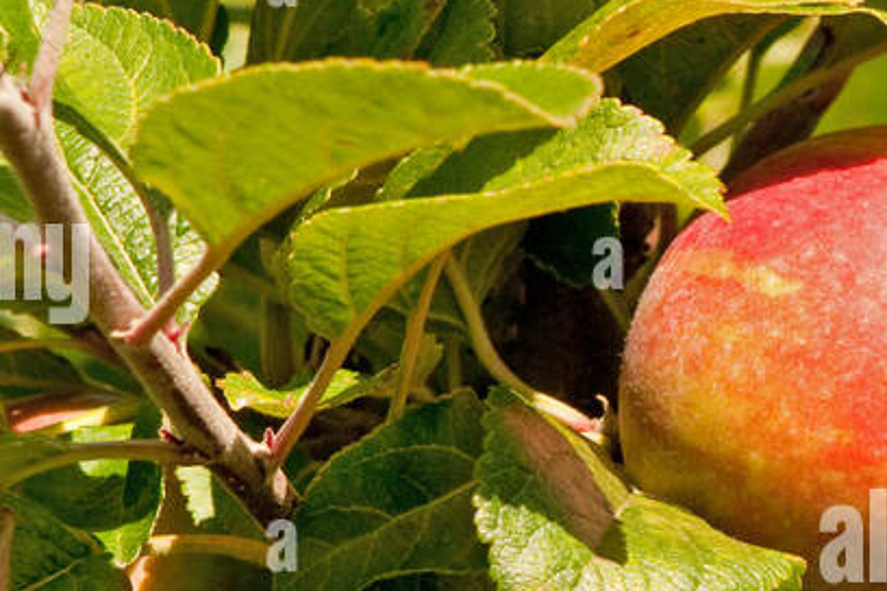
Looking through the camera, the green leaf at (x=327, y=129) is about 51 centimetres away.
